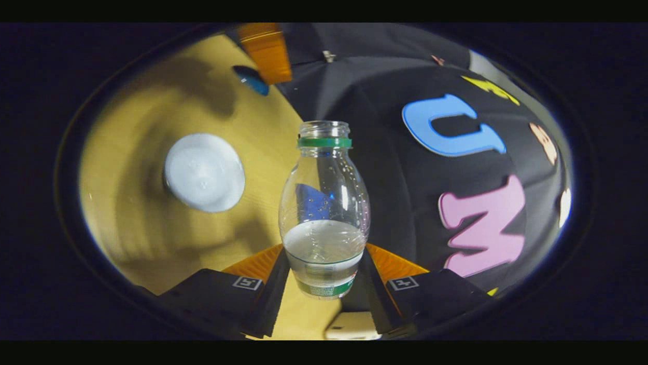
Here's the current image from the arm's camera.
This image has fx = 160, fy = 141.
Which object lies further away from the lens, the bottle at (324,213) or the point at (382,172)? The more distant is the point at (382,172).
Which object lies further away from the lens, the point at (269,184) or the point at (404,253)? The more distant is the point at (404,253).
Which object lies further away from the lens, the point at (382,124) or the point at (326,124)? The more distant is the point at (382,124).
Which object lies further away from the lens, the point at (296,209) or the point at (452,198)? The more distant is the point at (452,198).
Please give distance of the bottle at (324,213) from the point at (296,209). Looks like 19 mm.
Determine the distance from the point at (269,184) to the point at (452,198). It's about 477 mm.
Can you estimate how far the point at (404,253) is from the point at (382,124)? Straight line: 494 mm.
